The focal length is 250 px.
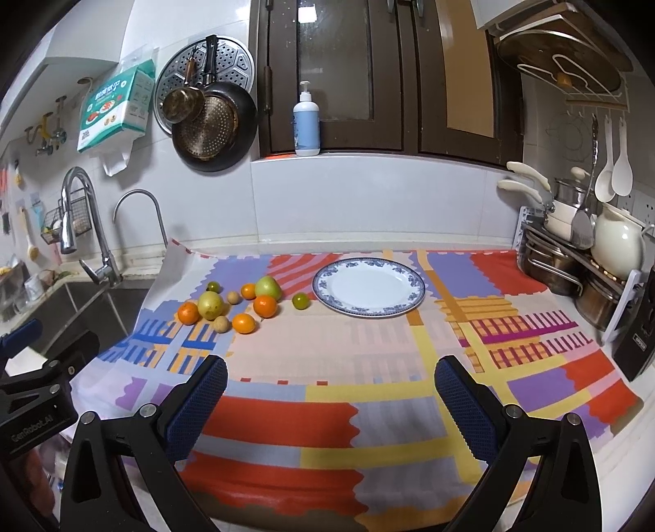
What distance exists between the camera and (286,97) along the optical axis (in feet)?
1.63

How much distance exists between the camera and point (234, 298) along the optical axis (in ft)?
1.46

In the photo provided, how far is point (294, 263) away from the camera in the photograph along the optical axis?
1.950 feet

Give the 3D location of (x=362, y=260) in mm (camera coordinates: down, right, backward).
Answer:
(-50, 73, -578)

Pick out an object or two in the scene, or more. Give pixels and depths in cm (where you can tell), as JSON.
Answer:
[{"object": "rack", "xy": [581, 262]}, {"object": "soap bottle", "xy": [306, 123], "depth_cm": 48.2}]

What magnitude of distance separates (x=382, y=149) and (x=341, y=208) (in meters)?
0.19

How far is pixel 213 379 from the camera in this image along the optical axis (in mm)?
91

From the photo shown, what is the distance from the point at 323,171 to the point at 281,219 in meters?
0.15

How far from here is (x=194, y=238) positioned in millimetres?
615

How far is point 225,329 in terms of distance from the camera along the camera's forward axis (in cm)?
37.7

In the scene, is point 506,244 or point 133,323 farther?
point 506,244

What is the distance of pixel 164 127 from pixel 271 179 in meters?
0.34

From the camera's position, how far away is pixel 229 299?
0.44 meters

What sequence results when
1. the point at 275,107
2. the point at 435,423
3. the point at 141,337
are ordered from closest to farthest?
the point at 435,423, the point at 141,337, the point at 275,107

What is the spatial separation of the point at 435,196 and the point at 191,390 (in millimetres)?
621

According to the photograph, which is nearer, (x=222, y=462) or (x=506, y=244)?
(x=222, y=462)

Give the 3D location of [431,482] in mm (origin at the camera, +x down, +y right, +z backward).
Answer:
(194, 97, -172)

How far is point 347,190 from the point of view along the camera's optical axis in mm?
556
